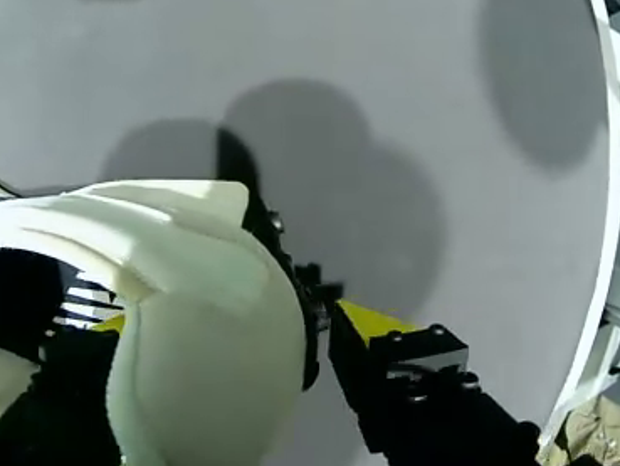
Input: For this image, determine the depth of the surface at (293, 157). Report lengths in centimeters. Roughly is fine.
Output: Roughly 16 cm from the viewpoint.
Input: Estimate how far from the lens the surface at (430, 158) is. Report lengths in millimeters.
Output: Roughly 169 mm.
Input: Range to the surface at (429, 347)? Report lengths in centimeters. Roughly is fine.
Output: I'd say 8 cm.
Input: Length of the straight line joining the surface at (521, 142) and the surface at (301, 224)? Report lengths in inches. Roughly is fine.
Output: approx 5 in
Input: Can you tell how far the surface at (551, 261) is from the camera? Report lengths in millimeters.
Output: Looks like 199 mm.
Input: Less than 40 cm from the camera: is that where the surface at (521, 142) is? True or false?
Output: True.
